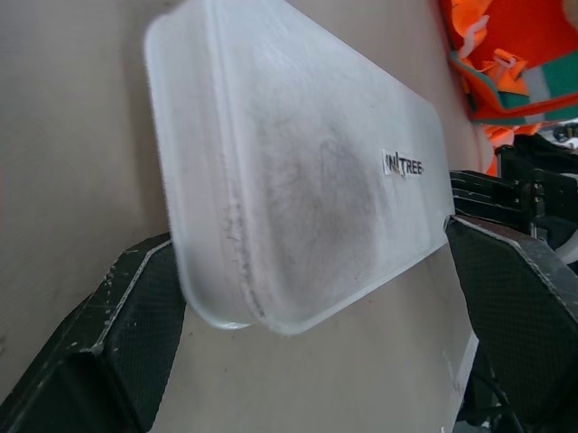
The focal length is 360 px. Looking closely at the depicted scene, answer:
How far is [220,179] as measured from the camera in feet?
0.237

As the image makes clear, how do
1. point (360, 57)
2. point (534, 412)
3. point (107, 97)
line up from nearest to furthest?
point (534, 412), point (107, 97), point (360, 57)

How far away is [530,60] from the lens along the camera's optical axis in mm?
348

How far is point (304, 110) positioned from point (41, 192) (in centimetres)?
6.7

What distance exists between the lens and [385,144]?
140 mm

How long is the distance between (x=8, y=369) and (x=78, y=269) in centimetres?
2.2

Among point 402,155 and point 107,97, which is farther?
point 402,155

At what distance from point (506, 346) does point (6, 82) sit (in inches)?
4.62

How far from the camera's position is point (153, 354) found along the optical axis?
0.069 m

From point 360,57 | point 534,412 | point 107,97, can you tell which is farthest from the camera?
point 360,57

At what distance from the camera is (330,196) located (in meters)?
0.102

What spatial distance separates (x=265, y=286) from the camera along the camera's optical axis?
75 millimetres

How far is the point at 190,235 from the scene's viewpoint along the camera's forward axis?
0.077 metres

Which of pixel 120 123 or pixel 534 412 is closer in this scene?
pixel 534 412

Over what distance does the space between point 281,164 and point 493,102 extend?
1.277ft

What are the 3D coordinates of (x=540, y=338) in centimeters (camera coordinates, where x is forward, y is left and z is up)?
(6.3, -4.5, -2.2)

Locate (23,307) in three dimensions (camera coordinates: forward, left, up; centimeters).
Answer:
(7.1, 5.4, -1.8)

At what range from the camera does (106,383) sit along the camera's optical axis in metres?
0.058

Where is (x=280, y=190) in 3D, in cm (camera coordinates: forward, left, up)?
(8.2, 0.2, 0.6)

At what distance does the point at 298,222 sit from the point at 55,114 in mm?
61

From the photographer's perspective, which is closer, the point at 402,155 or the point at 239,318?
the point at 239,318

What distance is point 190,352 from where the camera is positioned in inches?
3.78
